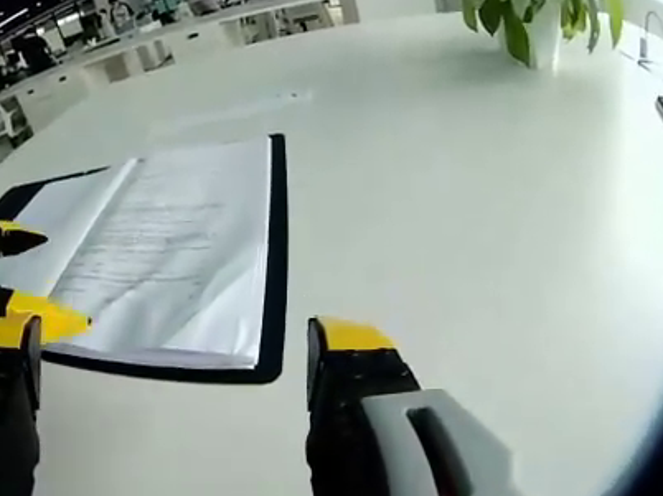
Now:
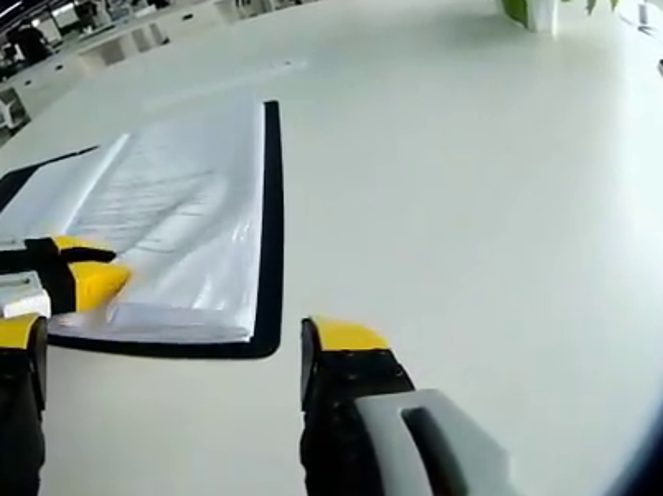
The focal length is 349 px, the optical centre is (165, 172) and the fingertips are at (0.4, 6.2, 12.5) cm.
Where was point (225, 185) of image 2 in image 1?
[231, 218]
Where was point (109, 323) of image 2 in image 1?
[118, 346]
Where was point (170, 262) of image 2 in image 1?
[177, 290]
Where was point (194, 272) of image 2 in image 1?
[201, 300]
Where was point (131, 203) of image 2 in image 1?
[139, 227]
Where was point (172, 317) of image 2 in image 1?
[179, 343]
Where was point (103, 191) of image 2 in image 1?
[111, 214]
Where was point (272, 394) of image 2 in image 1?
[277, 418]
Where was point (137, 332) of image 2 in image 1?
[146, 355]
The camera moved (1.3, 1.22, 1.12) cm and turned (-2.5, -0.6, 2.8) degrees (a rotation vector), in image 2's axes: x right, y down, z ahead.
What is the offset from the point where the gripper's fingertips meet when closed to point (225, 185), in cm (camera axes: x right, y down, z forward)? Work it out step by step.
Same point in image 1: (231, 218)
Lens distortion: small
With the camera's turn undone = (231, 218) rotated by (2.5, 0.6, -2.8) degrees = (236, 199)
Shift in y = 199 − 185 = 14 px
Pixels from centre = 199 − 172 = 27 px
Depth = (focal length × move down − pixels from centre × move ahead) ÷ shift = (349 × 1.22 − 27 × 1.12) ÷ 14 = (425.78 − 30.24) ÷ 14 = 395.54 ÷ 14 = 28.3 cm
Right of the camera = (x − centre x) × depth ÷ focal length = (225 − 165) × 28.3 ÷ 349 = 4.9 cm
Down from the camera = (y − centre y) × depth ÷ focal length = (185 − 172) × 28.3 ÷ 349 = 1.1 cm
From the fingertips = (right, down, depth) − fingertips = (4.9, 1.1, 28.3) − (0.4, 6.2, 12.5) = (4.5, -5.1, 15.8) cm
Would closing now pinch that exact spot? no
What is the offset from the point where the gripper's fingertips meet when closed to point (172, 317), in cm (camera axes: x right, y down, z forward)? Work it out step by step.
Same point in image 1: (179, 343)
Lens distortion: too large to triangulate
Depth by eye ≈ 18.5 cm
Right of the camera ≈ 0.4 cm
Down from the camera ≈ 8.2 cm
From the fingertips = (right, down, depth) − fingertips = (0.4, 8.2, 18.5) − (0.4, 6.2, 12.5) = (0.0, 2.0, 6.0) cm
Would closing now pinch that exact spot? no
